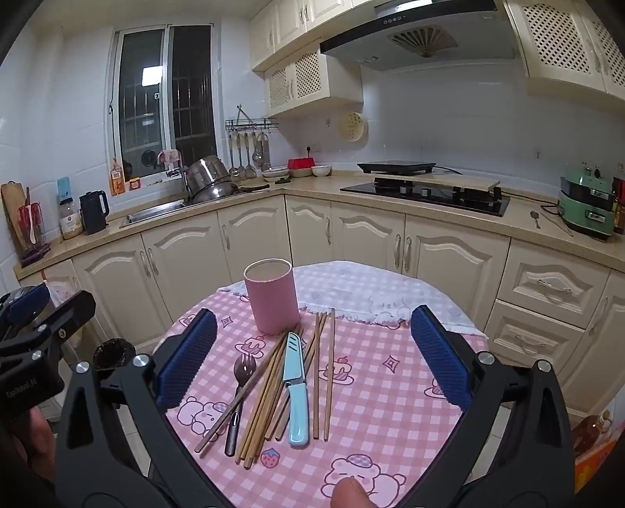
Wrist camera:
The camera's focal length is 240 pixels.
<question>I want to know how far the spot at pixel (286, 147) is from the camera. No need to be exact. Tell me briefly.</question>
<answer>It's about 201 cm away.</answer>
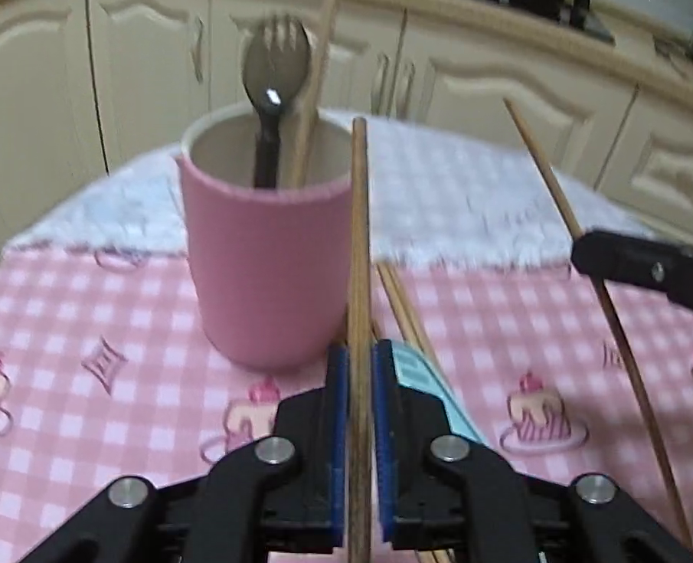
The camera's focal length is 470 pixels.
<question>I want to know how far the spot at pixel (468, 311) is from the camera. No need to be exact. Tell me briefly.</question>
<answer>It's about 29 cm away.</answer>
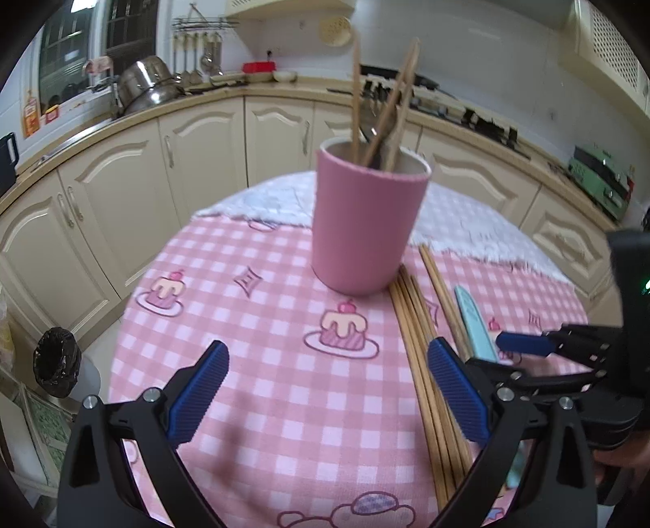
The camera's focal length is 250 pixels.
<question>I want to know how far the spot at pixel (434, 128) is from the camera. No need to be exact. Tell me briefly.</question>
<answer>It's about 61 cm away.</answer>
